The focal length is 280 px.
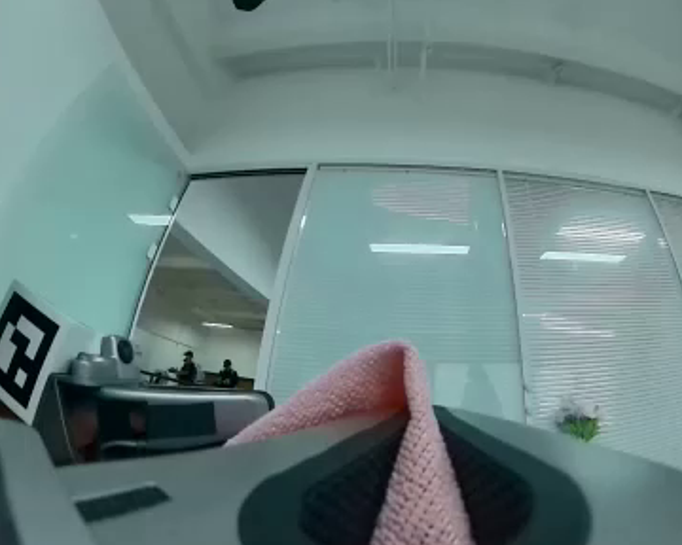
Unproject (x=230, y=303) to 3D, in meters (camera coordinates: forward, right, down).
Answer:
(2.596, -0.994, 0.274)

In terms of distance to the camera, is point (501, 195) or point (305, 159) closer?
point (501, 195)

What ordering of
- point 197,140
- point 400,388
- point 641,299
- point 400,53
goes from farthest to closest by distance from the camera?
point 197,140 > point 400,53 > point 641,299 > point 400,388

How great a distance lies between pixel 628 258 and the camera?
3.417 ft

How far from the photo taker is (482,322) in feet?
3.680

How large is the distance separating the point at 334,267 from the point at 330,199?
1.412 feet

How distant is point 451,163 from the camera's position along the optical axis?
5.001ft

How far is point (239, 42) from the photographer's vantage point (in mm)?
1981

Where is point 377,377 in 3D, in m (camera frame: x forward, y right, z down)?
(0.107, 0.013, 0.041)

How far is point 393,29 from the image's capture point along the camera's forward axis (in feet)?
5.512

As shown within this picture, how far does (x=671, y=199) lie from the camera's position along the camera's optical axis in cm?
109.2

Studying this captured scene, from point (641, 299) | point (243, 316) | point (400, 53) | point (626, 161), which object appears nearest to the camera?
point (641, 299)

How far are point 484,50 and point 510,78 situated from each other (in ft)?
1.139

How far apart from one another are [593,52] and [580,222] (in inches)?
60.70

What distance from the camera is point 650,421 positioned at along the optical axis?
703mm

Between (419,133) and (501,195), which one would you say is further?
(419,133)

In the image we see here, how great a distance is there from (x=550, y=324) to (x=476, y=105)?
1671 millimetres

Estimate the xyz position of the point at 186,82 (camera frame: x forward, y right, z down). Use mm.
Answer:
(2063, -1336, -1498)

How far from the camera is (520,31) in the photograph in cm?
140.1

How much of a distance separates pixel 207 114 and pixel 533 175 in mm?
2571

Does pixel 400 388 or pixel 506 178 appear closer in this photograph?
pixel 400 388

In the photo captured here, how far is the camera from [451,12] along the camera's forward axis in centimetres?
146.3

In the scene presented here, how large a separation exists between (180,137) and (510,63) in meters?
2.727
